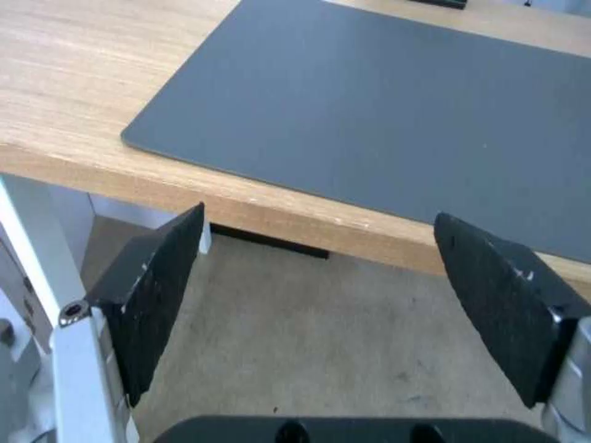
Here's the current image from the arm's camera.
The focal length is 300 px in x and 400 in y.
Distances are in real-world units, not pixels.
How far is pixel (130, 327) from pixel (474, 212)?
Around 23.9cm.

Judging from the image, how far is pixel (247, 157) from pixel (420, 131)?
Around 17.0cm.

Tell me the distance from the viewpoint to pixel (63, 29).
Around 33.1cm.

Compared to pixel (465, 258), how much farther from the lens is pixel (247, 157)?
Around 13.0cm.

